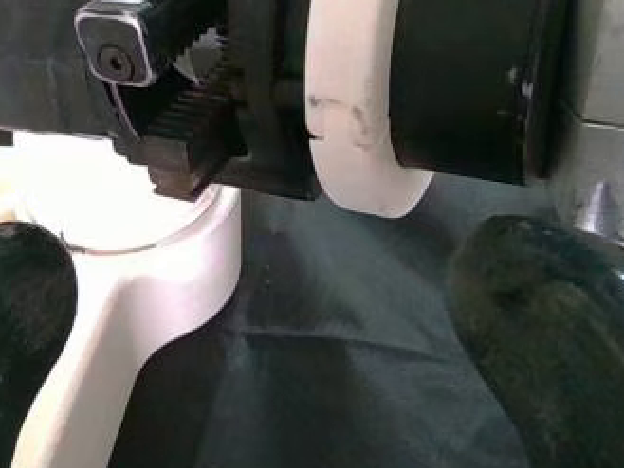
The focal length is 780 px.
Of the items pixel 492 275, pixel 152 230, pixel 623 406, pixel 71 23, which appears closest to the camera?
pixel 623 406

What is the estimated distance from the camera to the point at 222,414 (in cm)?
20.7

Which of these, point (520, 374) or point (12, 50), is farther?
point (12, 50)

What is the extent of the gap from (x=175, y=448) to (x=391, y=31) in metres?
0.136

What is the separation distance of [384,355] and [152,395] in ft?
0.215

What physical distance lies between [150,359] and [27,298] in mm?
141

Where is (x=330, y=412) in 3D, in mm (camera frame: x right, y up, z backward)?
(5, -47, -207)

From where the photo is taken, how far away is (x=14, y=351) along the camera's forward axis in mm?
77

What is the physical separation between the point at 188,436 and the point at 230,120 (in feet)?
0.364

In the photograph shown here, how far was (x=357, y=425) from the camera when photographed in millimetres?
205

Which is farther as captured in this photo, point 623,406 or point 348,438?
point 348,438

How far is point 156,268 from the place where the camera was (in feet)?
0.641

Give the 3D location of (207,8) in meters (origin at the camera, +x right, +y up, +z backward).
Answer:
(-0.015, 0.033, -0.111)

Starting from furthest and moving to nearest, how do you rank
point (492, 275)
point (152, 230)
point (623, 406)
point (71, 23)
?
1. point (152, 230)
2. point (71, 23)
3. point (492, 275)
4. point (623, 406)

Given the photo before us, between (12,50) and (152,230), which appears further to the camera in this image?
(152,230)

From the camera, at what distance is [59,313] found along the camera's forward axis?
9.1 centimetres

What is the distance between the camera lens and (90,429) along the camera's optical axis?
18.8 cm

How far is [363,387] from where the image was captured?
0.697ft

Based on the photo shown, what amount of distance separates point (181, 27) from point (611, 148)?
58mm

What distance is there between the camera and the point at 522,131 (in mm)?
104

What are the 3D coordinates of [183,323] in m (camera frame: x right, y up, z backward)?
(-0.037, -0.026, -0.216)

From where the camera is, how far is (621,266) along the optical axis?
7.8 cm

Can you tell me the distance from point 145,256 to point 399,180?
0.309 ft
